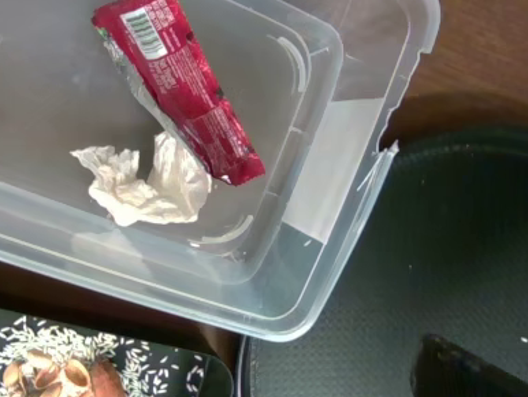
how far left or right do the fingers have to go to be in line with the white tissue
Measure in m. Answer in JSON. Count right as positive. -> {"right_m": -0.023}
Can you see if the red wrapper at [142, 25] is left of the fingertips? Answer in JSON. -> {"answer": true}
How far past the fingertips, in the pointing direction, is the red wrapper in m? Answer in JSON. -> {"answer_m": 0.220}
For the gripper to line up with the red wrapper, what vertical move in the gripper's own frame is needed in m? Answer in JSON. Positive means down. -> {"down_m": -0.051}
